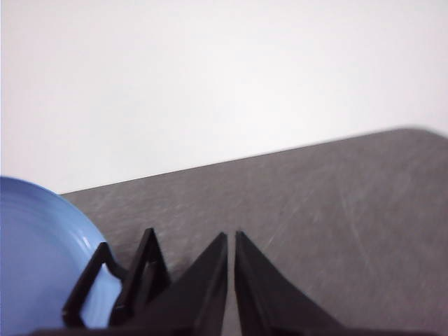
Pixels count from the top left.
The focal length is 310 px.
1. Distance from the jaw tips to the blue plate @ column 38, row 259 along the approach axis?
0.161 metres.
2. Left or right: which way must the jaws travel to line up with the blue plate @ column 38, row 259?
Left.
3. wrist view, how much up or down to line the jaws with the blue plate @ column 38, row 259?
Down: 0.132 metres.
